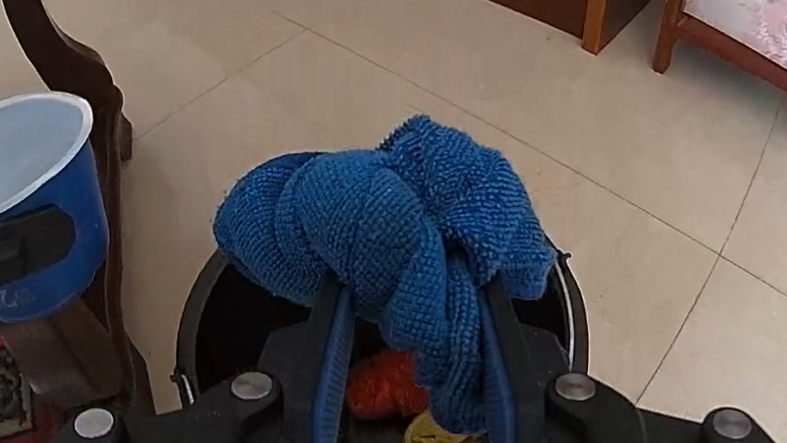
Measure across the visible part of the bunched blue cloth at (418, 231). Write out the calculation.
Physical span ≈ 4.6 cm
Edge pixels: (357, 312), (484, 146)
Span in the image = √((484 − 357)² + (312 − 146)²) = 209 px
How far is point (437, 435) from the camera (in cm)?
41.7
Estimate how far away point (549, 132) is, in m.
0.73
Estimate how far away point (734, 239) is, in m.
0.57
